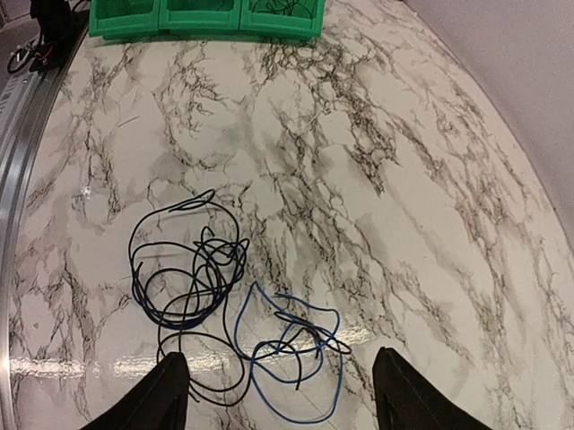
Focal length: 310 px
Find the depth of the surface at (311, 239). Use mm. No need to be exact.
Approx. 278mm

What depth does the camera see the surface at (107, 382) at (mm)? No need to be exact.
Approx. 195mm

Estimate, in the real 3D scene, the distance from the surface at (261, 162) to the surface at (343, 90). Use mm. No need to be exact.
Approx. 171mm

Hey, which is nearer the camera, the surface at (405, 153) or the surface at (444, 361)?
The surface at (444, 361)

